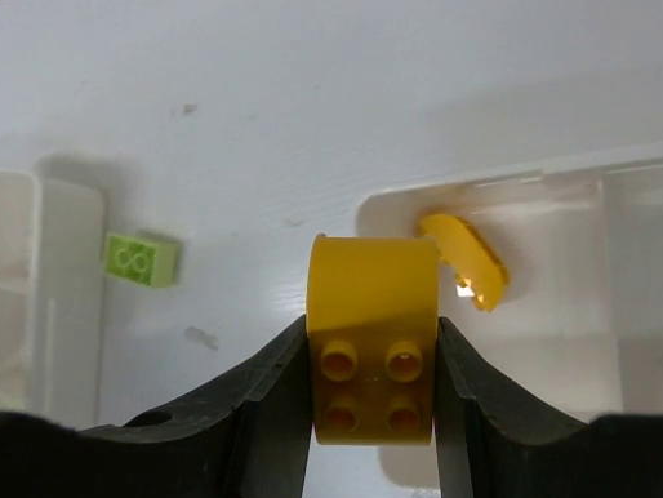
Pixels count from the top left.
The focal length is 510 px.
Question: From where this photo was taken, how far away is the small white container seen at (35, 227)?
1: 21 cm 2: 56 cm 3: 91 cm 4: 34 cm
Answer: 4: 34 cm

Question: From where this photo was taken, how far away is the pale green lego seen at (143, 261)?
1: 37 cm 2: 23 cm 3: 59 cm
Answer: 1: 37 cm

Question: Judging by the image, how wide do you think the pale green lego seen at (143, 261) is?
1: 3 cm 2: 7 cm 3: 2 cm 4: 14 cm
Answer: 1: 3 cm

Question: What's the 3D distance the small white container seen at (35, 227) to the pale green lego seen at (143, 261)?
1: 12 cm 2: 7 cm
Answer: 2: 7 cm

